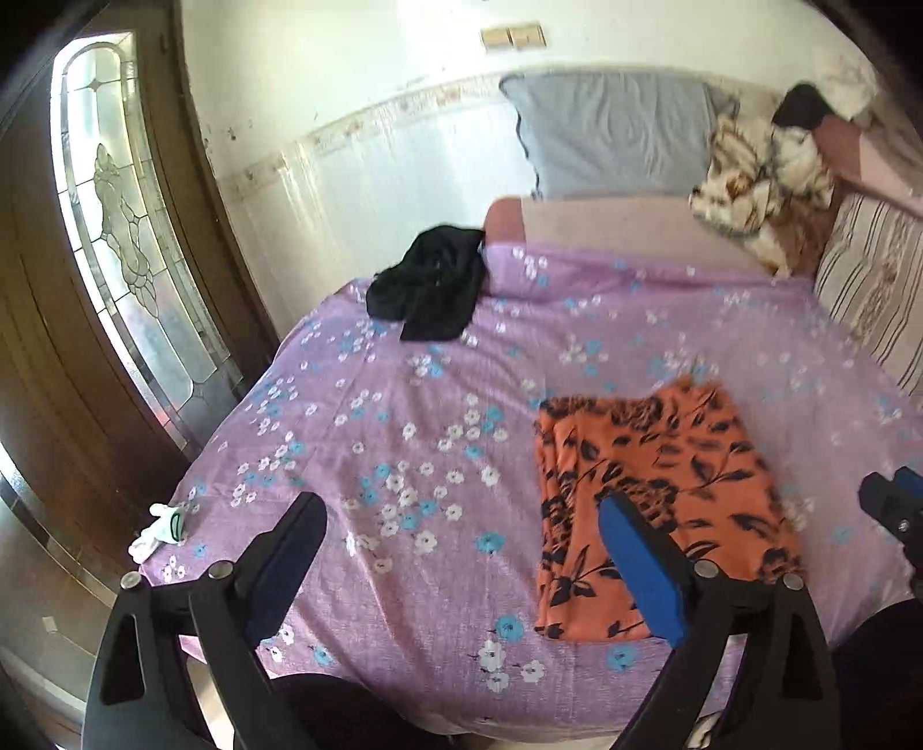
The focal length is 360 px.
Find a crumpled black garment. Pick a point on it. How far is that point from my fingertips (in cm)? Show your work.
Where the fingertips would meet: at (459, 488), depth ≈ 13.1 cm
Crumpled black garment: at (433, 283), depth ≈ 73.1 cm
Forward = object depth - fingertip depth = 73.1 - 13.1 = 60.0 cm
Right of the fingertips ≈ -5.6 cm
Down from the fingertips ≈ -27.6 cm
Straight-line distance = √(forward² + right² + down²) = √(60.0² + (-5.6)² + (-27.6)²) = 66.3 cm
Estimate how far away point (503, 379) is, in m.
0.526
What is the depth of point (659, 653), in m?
0.190
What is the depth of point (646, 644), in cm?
19.9
